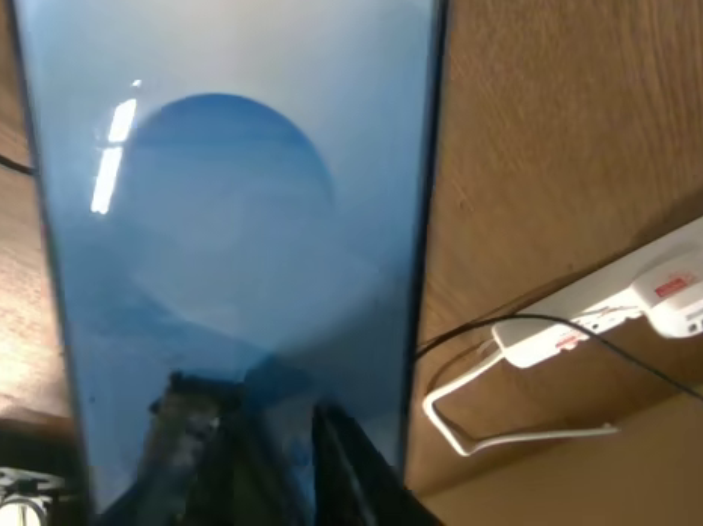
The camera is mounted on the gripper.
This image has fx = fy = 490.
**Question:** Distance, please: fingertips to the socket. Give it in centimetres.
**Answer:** Around 36.8 cm.

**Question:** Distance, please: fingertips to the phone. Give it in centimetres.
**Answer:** Around 6.2 cm.

